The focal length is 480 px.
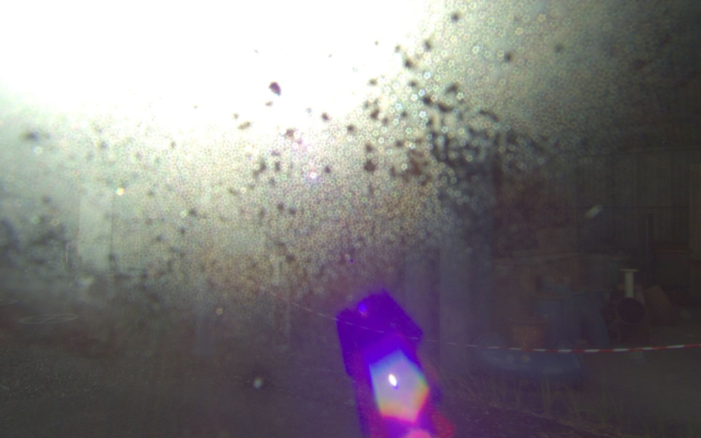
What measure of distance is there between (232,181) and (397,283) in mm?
3838

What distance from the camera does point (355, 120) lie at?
1540cm

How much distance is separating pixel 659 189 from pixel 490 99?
7119mm

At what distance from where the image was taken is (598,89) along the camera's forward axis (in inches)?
461

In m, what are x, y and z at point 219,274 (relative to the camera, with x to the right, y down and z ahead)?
(-1.50, 0.61, 5.48)

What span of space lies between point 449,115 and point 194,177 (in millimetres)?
9121

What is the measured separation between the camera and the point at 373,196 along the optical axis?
1297cm

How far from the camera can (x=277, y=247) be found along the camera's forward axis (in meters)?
5.58

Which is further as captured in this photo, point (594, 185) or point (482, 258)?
point (594, 185)

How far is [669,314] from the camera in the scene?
7663 millimetres

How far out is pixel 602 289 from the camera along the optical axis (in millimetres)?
8346

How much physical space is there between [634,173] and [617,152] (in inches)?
33.1

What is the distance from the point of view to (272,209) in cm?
993

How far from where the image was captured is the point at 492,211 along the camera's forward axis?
5.18 m

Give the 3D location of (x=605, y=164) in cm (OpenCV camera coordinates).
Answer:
(864, -180, 1680)

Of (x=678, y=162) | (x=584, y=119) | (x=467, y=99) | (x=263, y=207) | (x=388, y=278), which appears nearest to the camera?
(x=388, y=278)

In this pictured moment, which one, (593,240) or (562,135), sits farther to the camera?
(593,240)

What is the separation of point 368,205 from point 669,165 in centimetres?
1013

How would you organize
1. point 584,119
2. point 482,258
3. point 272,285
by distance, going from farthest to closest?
point 584,119 → point 272,285 → point 482,258

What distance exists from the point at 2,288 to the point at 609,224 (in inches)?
694

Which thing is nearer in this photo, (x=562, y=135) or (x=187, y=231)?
(x=187, y=231)

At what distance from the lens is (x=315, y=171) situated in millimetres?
11184

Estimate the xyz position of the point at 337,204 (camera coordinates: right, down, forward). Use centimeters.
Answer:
(-33, -34, 1168)
